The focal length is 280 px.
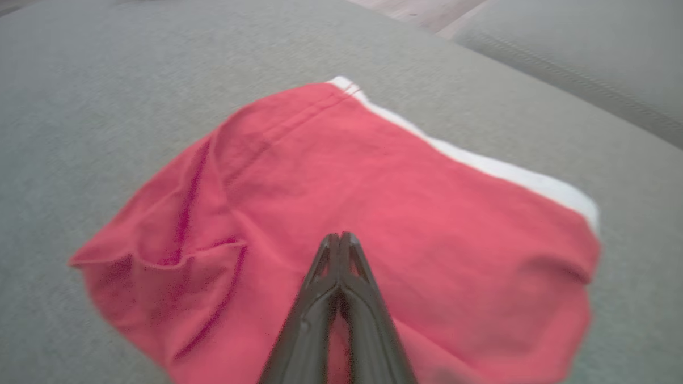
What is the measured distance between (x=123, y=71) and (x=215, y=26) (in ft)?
0.320

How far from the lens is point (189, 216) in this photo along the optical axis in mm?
142

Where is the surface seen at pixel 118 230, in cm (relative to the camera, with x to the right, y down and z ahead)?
(-10.8, 1.8, 13.1)

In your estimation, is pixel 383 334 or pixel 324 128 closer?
pixel 383 334

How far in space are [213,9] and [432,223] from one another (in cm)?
32.1

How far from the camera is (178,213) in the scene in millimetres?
138

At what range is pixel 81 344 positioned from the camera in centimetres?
12.0

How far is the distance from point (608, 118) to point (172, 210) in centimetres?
34.4

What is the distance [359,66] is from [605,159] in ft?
0.654

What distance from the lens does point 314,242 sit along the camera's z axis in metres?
0.137

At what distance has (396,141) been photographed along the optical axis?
0.580ft

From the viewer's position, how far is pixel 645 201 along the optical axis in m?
0.178

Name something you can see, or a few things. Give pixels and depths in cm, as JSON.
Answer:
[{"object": "folded red garment", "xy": [336, 180], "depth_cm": 16.0}]

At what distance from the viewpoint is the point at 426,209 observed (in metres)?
0.151

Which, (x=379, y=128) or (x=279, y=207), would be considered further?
(x=379, y=128)

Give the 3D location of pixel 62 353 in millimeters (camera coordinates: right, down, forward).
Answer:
(-134, 76, 118)

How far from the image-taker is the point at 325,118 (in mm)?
182

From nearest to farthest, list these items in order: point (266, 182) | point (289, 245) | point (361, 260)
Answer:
point (361, 260)
point (289, 245)
point (266, 182)
